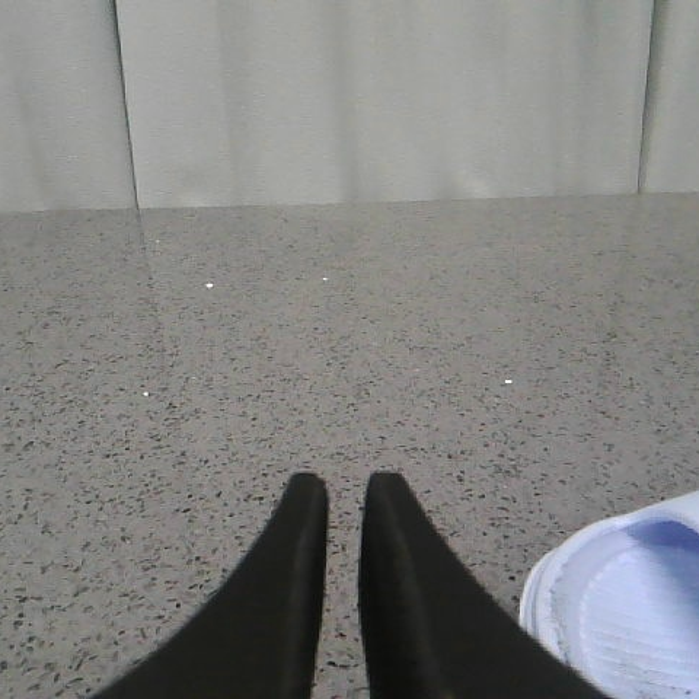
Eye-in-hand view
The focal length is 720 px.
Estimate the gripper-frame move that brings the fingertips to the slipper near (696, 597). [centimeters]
right by 9.2 cm, down by 6.2 cm, forward by 5.3 cm
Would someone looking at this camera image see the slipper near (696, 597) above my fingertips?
no
